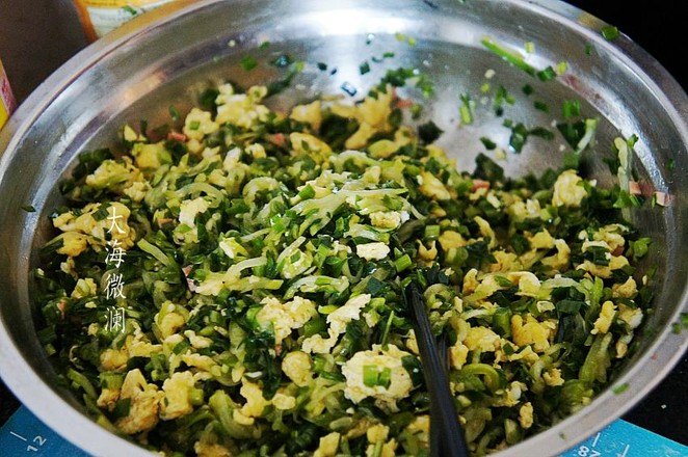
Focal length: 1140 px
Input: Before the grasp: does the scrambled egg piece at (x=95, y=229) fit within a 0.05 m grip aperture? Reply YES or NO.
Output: YES
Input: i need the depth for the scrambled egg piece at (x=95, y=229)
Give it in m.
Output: 0.521 m
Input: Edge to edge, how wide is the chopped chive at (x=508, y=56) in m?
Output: 0.005 m
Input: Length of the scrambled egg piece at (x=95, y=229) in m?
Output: 0.033 m
